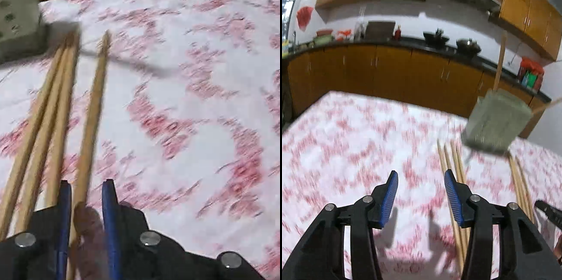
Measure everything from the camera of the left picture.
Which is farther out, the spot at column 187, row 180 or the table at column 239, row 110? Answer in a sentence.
For the spot at column 187, row 180 versus the table at column 239, row 110, the deeper object is the table at column 239, row 110.
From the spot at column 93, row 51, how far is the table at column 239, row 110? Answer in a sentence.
A string stretched from the spot at column 93, row 51 to the table at column 239, row 110 would measure 13.5 centimetres.
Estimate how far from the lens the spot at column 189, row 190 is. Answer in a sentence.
The spot at column 189, row 190 has a depth from the camera of 14.7 centimetres.
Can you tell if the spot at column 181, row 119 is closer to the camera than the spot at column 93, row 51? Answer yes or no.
Yes.
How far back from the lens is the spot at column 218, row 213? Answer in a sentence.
The distance between the lens and the spot at column 218, row 213 is 13.8 centimetres.
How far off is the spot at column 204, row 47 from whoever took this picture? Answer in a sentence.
The scene depth at the spot at column 204, row 47 is 22.2 centimetres.
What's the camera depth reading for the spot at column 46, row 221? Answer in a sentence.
The spot at column 46, row 221 lies at roughly 8.3 centimetres from the camera.
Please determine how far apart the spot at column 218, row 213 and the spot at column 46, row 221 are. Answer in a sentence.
The 3D distance between the spot at column 218, row 213 and the spot at column 46, row 221 comes to 9.3 centimetres.
